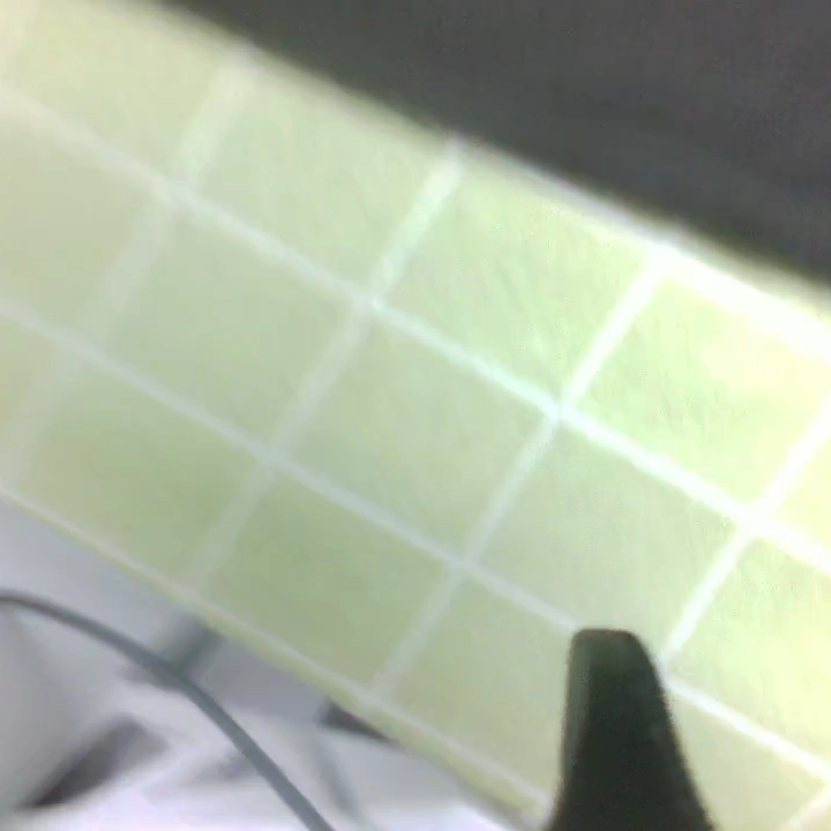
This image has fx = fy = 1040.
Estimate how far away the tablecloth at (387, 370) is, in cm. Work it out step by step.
True size ≈ 12.5 cm
Edge pixels: (287, 666), (464, 144)
Apparent size = √((464 - 287)² + (666 - 144)²) = 551 px
Distance from the camera = focal length × true size / apparent size = 1040 × 12.5 / 551 = 23.6 cm
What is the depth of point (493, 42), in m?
0.219
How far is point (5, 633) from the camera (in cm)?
25.5
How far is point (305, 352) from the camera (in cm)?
23.3
